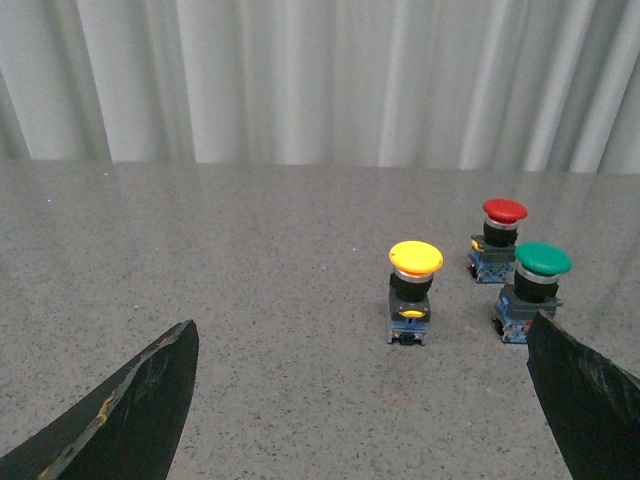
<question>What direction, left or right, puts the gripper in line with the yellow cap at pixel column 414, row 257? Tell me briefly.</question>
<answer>Right, no doubt.</answer>
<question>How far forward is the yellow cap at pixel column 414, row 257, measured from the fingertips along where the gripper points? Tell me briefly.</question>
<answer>Still 168 mm.</answer>
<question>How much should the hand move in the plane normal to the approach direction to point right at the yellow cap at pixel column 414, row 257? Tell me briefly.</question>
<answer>Go 60 mm right and 82 mm down.</answer>
